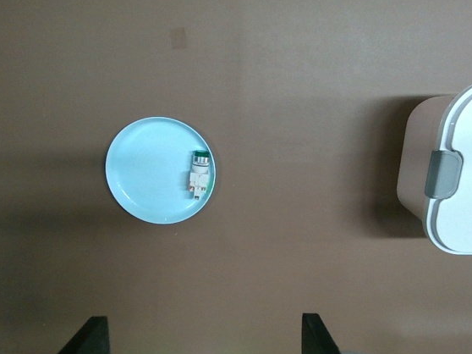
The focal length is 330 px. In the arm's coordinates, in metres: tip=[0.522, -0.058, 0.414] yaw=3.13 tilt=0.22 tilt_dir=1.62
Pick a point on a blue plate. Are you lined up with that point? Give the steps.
Blue plate: at (150, 154)
Going straight down, the gripper lands at: (217, 159)
Gap right in the picture ≈ -0.112 m
Gap up in the picture ≈ 0.012 m
Picture right, in the arm's axes = (cos(yaw), sin(yaw)) = (cos(3.13), sin(3.13)) = (-1.000, 0.012)
Picture up, in the arm's axes = (-sin(yaw), cos(yaw)) = (-0.012, -1.000)
Move = gap right × picture right + gap up × picture up = -0.112 × (-1.000, 0.012) + 0.012 × (-0.012, -1.000) = (0.112, -0.013) m
Target = tip + move = (0.522, -0.058) + (0.112, -0.013) = (0.634, -0.071) m
Distance to move = √(0.112² + (-0.013)²) = 0.113 m
Lined up (within 0.02 m)? 0.113 ≥ 0.02, so no
